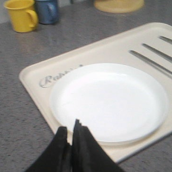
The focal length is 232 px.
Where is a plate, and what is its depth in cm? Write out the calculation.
Position in the image: (109, 101)
Endpoints: (57, 79), (161, 125)
Size in pixels = √((161 - 57)² + (125 - 79)²) = 114 px
Real size ≈ 18.7 cm
Distance = focal length · real size / size in pixels = 232 · 18.7 / 114 = 38.1 cm
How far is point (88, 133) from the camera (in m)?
0.109
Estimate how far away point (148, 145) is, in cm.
32.0
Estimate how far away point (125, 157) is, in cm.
30.5
